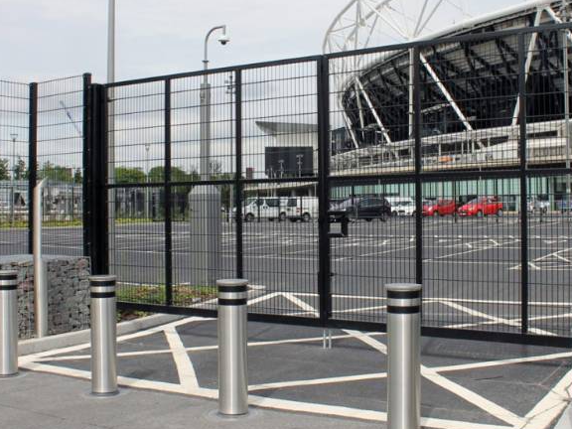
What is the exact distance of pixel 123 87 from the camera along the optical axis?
31.9 ft

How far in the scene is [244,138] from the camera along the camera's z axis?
8404 millimetres

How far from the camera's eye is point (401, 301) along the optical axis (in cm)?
504

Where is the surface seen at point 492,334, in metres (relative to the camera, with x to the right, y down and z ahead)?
(1.94, 1.13, 6.86)

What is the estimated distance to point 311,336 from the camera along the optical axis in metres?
9.24

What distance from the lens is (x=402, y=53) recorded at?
8.29 meters

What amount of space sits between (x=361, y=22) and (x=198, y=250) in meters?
61.0

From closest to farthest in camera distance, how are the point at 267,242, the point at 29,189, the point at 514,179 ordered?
the point at 514,179, the point at 267,242, the point at 29,189

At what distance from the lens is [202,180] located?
29.1ft

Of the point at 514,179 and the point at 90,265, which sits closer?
the point at 514,179

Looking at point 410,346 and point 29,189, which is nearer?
point 410,346

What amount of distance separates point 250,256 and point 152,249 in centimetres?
129

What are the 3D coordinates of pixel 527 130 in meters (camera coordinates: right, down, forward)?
(2.34, -0.81, 6.99)

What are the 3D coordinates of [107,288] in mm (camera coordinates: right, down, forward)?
(-1582, 656, 6499)

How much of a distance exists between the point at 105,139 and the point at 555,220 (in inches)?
235

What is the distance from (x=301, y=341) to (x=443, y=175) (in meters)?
2.91

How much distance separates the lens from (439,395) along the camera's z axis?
6.33 m

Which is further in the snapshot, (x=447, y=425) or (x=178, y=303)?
(x=178, y=303)

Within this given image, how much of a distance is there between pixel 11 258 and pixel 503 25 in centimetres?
4865

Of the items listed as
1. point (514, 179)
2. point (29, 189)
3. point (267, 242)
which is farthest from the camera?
point (29, 189)

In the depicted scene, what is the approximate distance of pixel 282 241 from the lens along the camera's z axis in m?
8.47

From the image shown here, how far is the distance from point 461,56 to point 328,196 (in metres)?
2.32

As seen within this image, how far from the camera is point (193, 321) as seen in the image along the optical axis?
1041 cm
